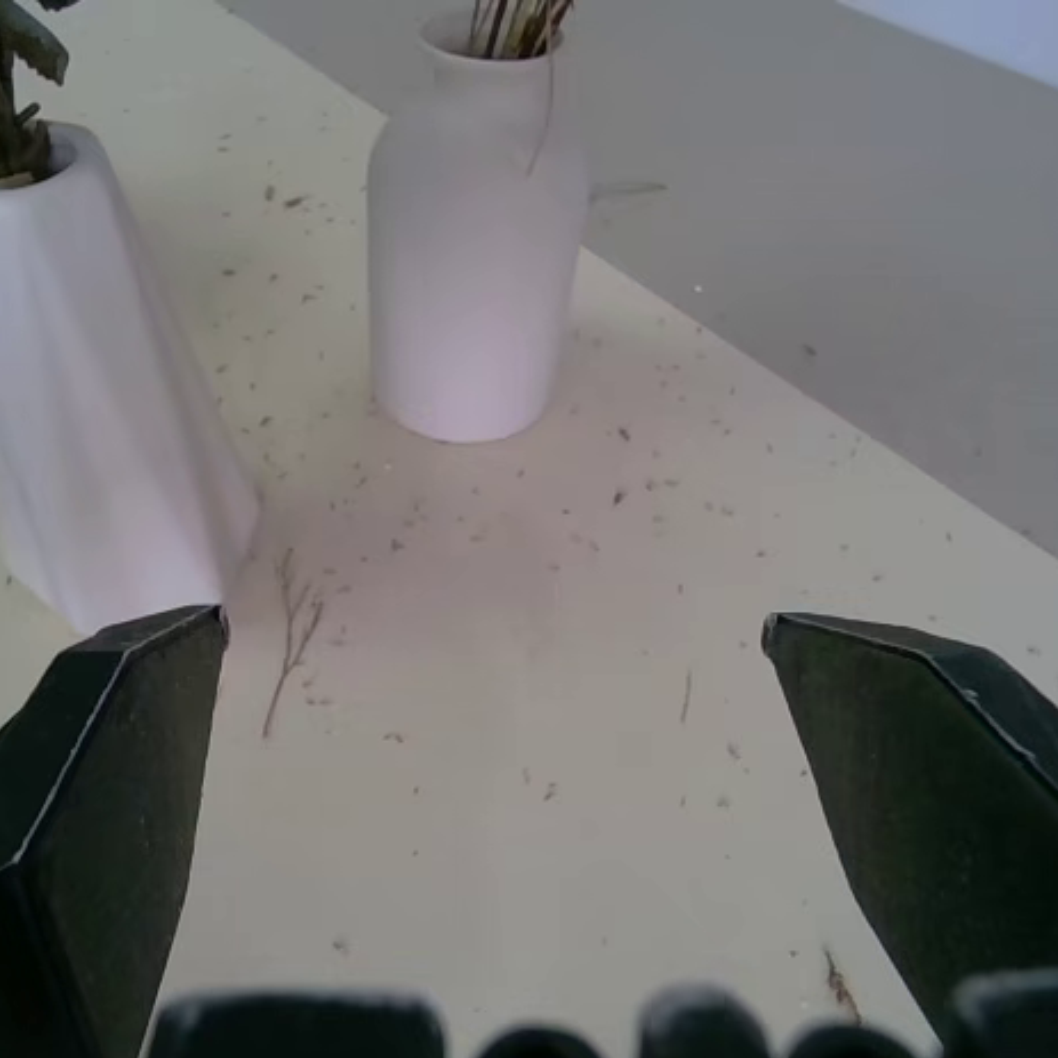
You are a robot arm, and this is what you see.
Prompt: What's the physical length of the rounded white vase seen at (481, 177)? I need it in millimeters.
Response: About 135 mm.

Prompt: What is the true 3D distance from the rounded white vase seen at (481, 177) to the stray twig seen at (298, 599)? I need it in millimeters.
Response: About 146 mm.

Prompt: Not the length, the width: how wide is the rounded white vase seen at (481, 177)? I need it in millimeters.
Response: About 72 mm.

